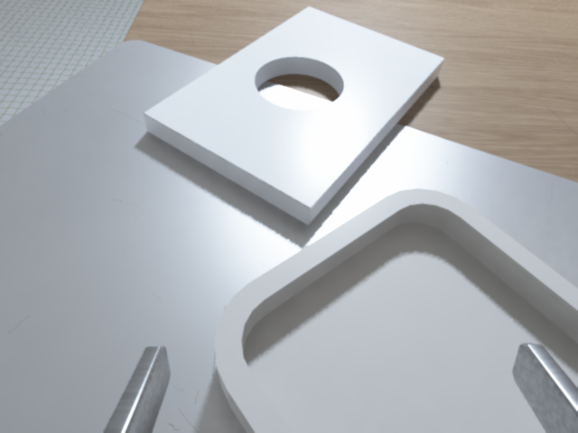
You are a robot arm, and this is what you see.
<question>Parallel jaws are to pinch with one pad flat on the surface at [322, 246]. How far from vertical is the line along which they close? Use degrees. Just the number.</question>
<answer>0</answer>
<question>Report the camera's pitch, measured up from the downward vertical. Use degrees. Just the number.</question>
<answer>38</answer>
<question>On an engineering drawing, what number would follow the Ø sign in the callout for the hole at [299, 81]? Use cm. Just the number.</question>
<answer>5.2</answer>
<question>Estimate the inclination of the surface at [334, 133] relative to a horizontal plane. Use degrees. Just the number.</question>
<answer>0</answer>
